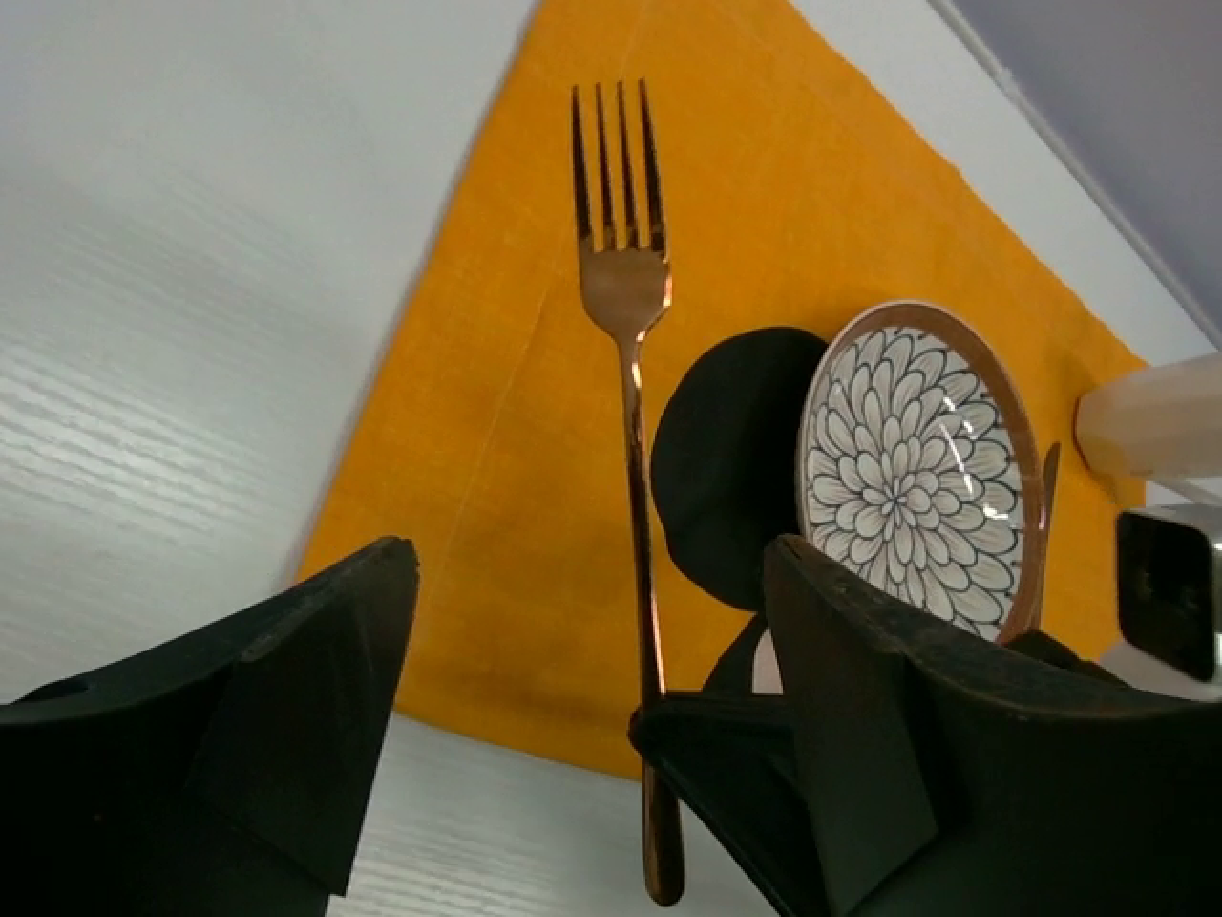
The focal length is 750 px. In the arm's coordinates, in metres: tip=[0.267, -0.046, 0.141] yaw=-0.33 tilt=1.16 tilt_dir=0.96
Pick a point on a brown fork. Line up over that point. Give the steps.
Brown fork: at (625, 281)
Where the gripper would land: (394, 576)
Gap right in the image: about 0.029 m
Gap up in the image: about 0.076 m
Image right, in the arm's axes = (cos(yaw), sin(yaw)) = (cos(-0.33), sin(-0.33)) = (0.946, -0.324)
Image up, in the arm's axes = (-sin(yaw), cos(yaw)) = (0.324, 0.946)
Move = gap right * image right + gap up * image up = 0.029 * (0.946, -0.324) + 0.076 * (0.324, 0.946) = (0.052, 0.062) m
Target = tip + move = (0.267, -0.046) + (0.052, 0.062) = (0.319, 0.016) m
Length of the move = sqrt(0.052^2 + 0.062^2) = 0.081 m
Lined up to begin with (within 0.02 m)? 0.081 >= 0.02, so no
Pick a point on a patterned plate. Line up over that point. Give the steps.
Patterned plate: at (919, 463)
Where the gripper would land: (394, 576)
Gap right in the image: about 0.289 m
Gap up in the image: about 0.068 m
Image right, in the arm's axes = (cos(yaw), sin(yaw)) = (cos(-0.33), sin(-0.33)) = (0.946, -0.324)
Image up, in the arm's axes = (-sin(yaw), cos(yaw)) = (0.324, 0.946)
Move = gap right * image right + gap up * image up = 0.289 * (0.946, -0.324) + 0.068 * (0.324, 0.946) = (0.295, -0.029) m
Target = tip + move = (0.267, -0.046) + (0.295, -0.029) = (0.562, -0.075) m
Length of the move = sqrt(0.295^2 + (-0.029)^2) = 0.296 m
Lined up to begin with (within 0.02 m)? 0.296 >= 0.02, so no
